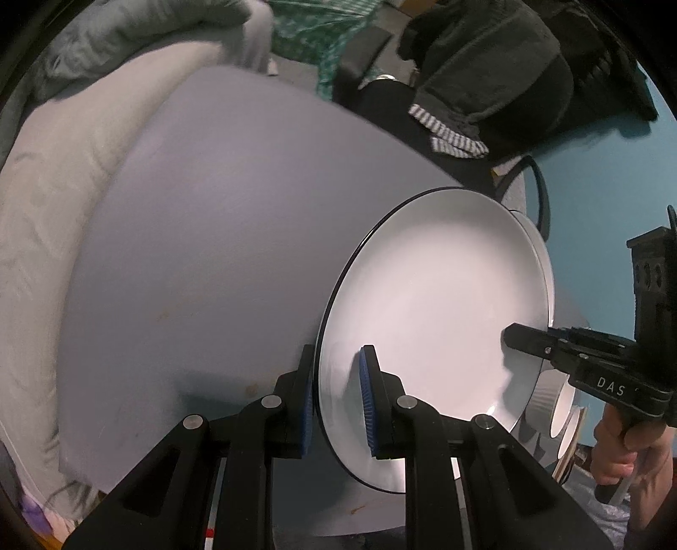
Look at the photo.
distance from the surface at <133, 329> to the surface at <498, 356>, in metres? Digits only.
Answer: 0.233
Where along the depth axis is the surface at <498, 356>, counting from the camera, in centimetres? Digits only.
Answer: 14.5
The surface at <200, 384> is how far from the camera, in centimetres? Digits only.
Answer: 13.5
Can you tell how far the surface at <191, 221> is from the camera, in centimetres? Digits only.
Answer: 13.8
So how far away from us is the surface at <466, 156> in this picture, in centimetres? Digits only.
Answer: 55.7
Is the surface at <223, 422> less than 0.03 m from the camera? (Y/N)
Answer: N
